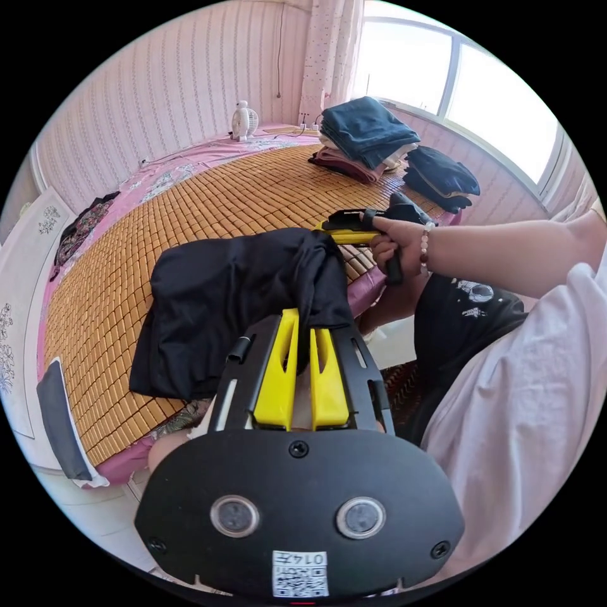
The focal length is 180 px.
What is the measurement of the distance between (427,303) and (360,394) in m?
0.284

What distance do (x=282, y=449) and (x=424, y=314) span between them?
1.041ft

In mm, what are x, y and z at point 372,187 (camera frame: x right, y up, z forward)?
(231, 425, 507)

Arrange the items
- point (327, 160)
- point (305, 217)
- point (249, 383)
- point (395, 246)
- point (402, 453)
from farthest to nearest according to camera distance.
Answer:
point (327, 160)
point (305, 217)
point (395, 246)
point (249, 383)
point (402, 453)

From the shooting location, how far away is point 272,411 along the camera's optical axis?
0.202 feet

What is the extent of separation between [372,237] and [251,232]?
0.851 feet

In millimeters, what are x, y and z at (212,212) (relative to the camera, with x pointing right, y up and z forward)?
(-263, 273, 413)

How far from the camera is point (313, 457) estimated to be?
43mm

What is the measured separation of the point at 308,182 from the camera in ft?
1.613

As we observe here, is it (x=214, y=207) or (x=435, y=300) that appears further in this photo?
(x=214, y=207)

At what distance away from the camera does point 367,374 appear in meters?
0.077

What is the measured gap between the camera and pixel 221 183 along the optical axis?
49.1 cm

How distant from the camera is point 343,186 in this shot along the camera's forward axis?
0.491 meters

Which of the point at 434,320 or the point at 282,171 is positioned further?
the point at 282,171

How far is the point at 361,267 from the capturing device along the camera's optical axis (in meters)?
0.335

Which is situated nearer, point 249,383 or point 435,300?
point 249,383

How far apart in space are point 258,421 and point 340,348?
0.053 metres

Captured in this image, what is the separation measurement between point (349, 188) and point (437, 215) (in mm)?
330

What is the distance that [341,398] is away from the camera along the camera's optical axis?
0.221 feet

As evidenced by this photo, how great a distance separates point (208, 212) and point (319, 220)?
31.2 cm

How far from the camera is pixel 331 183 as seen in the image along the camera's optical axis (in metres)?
0.497

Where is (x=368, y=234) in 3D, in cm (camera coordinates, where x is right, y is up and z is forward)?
(9.6, 11.6, 25.2)

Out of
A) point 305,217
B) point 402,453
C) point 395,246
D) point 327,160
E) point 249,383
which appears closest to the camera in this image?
point 402,453
